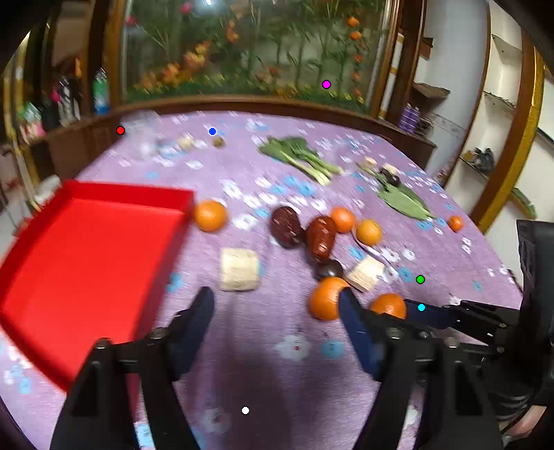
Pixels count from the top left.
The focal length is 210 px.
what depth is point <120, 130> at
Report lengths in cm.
100.5 centimeters
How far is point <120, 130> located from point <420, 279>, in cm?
162.7 centimeters
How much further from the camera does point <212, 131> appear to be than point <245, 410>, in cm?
36.9 centimeters
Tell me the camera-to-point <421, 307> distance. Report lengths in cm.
14.7 centimeters
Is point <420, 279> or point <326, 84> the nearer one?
point <420, 279>
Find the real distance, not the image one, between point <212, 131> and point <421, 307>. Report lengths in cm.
54.4 centimeters
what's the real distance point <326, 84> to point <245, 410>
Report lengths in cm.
158.7 centimeters
